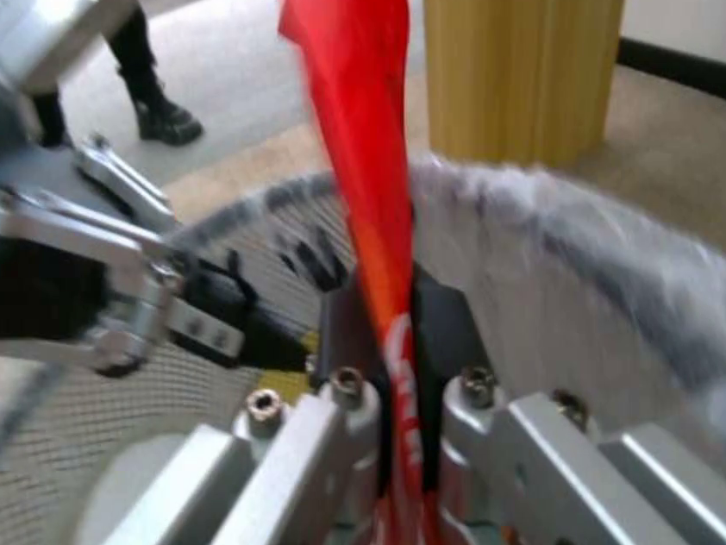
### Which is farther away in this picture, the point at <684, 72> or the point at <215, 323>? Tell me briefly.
The point at <684, 72>, I'd say.

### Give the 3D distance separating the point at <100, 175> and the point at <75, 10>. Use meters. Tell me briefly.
Straight line: 0.056 meters.

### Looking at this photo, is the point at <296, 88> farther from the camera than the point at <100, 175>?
Yes.

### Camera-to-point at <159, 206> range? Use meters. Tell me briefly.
Approximately 0.183 meters.

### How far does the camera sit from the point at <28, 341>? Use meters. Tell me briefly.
I'd say 0.134 meters.

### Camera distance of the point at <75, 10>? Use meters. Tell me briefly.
The depth is 0.123 meters.

